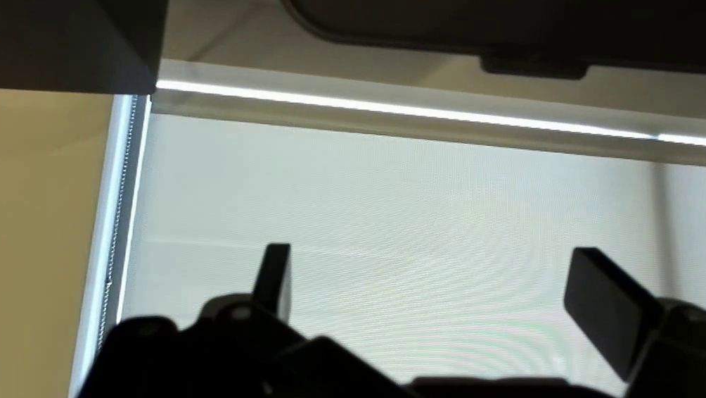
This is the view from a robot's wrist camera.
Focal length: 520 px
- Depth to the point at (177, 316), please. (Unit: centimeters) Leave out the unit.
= 70.8
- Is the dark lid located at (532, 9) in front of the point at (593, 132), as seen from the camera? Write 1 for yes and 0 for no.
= 1
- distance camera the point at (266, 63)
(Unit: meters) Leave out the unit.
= 0.756
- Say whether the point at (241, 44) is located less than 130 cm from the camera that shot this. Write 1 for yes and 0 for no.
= 1
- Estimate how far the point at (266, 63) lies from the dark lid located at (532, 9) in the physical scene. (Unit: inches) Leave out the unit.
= 23.0
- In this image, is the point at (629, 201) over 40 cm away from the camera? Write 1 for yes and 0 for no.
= 1
